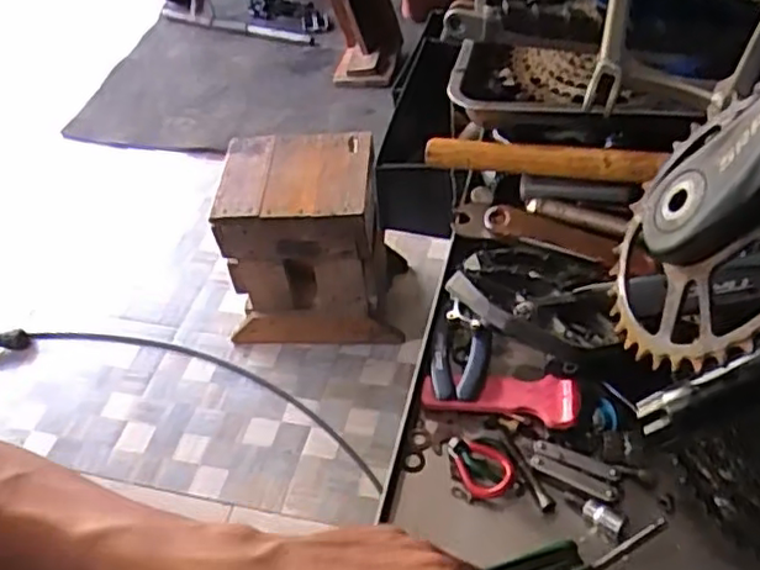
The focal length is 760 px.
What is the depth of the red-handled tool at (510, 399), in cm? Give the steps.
Opposite edges: (423, 382), (581, 406)
True size across the view ≈ 12.2 cm
Apparent size = √((581 - 423)² + (406 - 382)²) = 160 px
Distance from the camera = focal length · true size / apparent size = 760 · 12.2 / 160 = 58.0 cm
